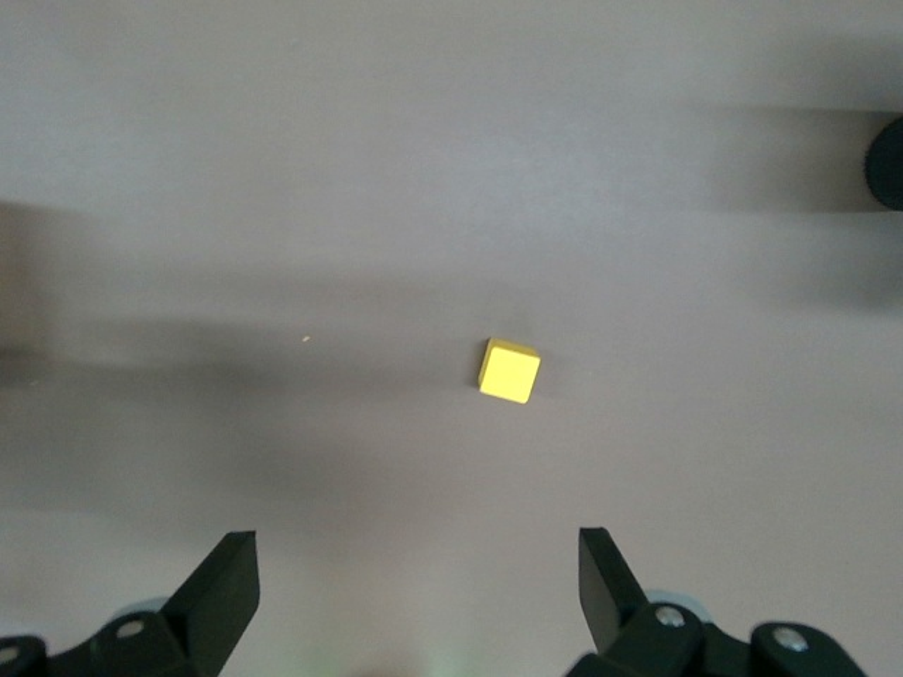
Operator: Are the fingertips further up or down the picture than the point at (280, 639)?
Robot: The fingertips are further up in the picture.
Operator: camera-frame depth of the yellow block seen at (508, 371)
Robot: Seen from the camera, the yellow block seen at (508, 371) lies at a depth of 54.9 centimetres.
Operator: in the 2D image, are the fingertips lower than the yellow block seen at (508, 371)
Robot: Yes.
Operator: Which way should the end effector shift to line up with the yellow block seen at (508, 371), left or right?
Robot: To bring the tool in line with the yellow block seen at (508, 371), nudge it right.
